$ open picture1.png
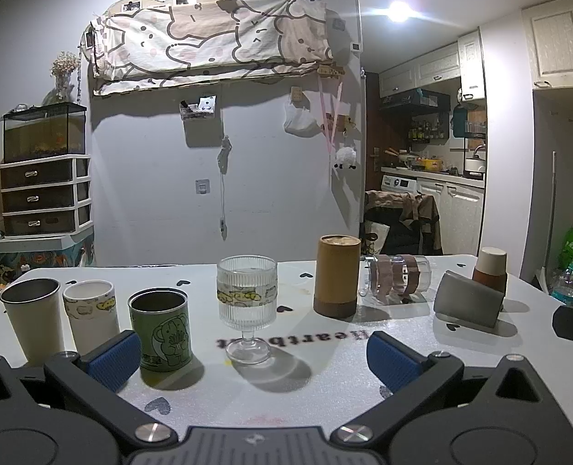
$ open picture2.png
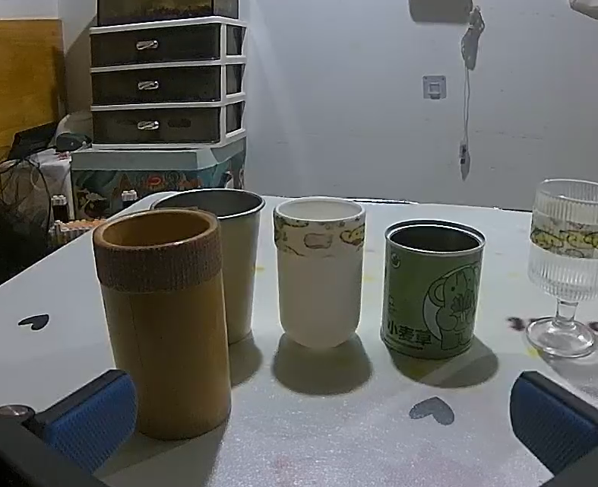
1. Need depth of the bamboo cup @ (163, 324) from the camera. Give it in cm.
28.6cm
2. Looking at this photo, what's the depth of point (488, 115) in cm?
125.5cm
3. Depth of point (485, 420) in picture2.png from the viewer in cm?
32.0cm
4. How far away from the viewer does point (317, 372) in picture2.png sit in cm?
37.9cm
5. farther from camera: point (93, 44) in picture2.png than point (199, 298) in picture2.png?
yes
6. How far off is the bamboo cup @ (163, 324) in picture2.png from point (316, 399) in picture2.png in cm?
11.8cm
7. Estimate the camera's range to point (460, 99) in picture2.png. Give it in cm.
125.9cm
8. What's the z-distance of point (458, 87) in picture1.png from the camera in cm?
241.8cm
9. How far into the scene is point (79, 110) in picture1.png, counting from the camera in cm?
106.0cm
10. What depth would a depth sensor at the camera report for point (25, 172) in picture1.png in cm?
93.1cm
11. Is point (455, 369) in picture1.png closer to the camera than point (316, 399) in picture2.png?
yes
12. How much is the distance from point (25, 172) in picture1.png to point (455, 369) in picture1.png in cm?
130.5cm
